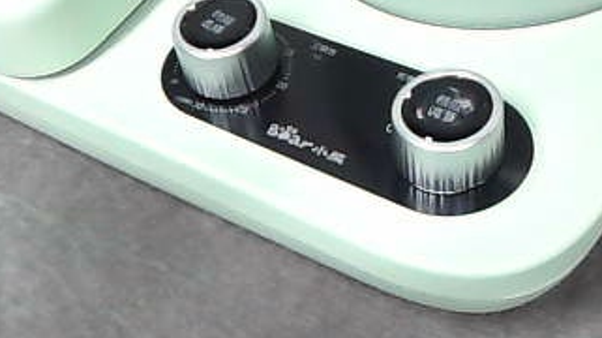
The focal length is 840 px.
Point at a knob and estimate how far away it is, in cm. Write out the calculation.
Location: (449, 113)
Edges: (448, 72), (448, 194)
Size in the image = 194 - 72 = 122 px
Real size ~ 3.7 cm
Depth = focal length * real size / size in the image = 840 * 3.7 / 122 = 25.5 cm
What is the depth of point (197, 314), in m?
0.31
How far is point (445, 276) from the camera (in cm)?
24.6
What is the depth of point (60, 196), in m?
0.36
